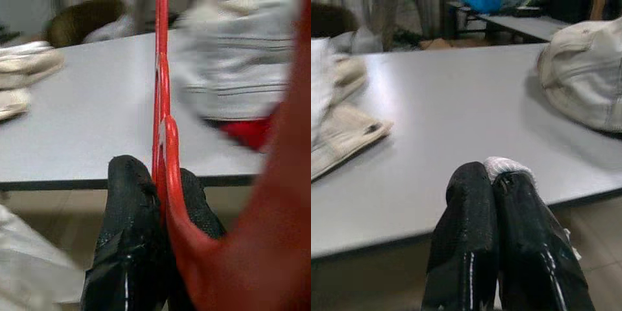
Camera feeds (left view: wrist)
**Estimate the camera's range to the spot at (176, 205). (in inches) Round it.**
Somewhere near 3 inches.

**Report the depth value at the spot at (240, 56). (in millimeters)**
Maybe 286 millimeters.

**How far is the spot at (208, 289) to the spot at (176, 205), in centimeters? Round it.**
About 2 centimeters, straight-line.

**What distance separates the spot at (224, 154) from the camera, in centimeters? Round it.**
30 centimeters, roughly.

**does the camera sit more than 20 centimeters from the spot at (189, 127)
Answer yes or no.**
Yes.

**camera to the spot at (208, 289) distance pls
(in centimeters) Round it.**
Its depth is about 6 centimeters.

